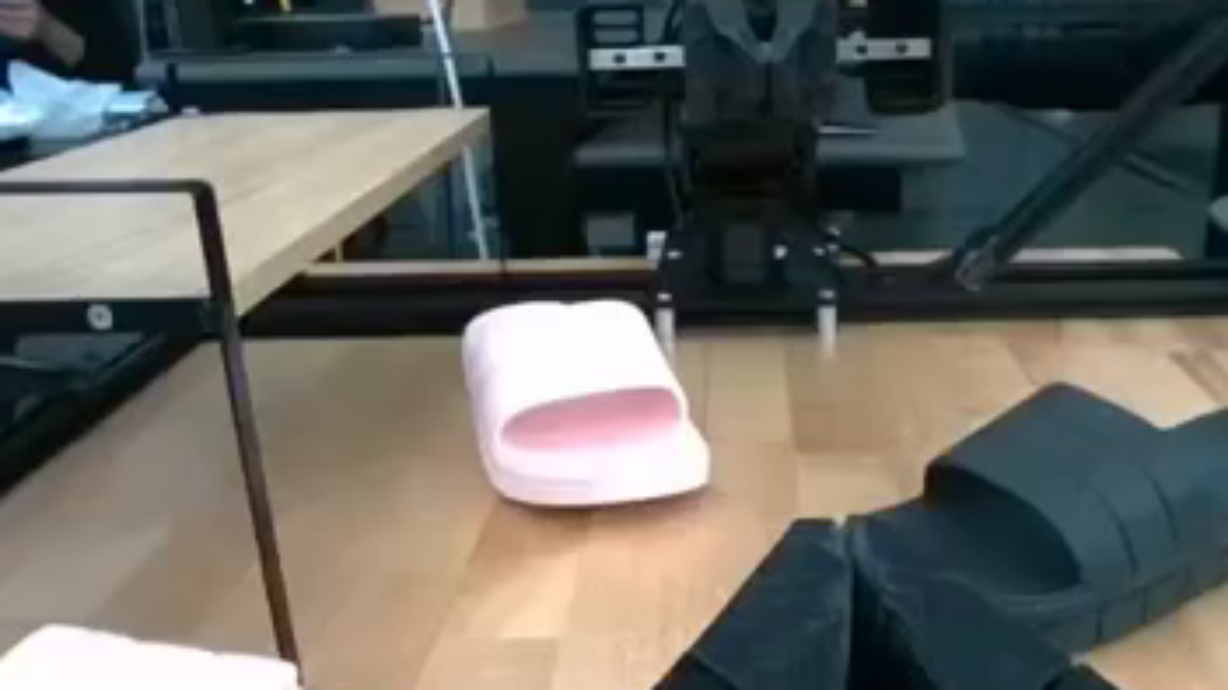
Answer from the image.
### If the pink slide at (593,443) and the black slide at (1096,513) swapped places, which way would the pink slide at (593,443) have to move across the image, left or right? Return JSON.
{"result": "right"}

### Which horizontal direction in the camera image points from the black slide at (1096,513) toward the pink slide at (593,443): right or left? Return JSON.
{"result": "left"}

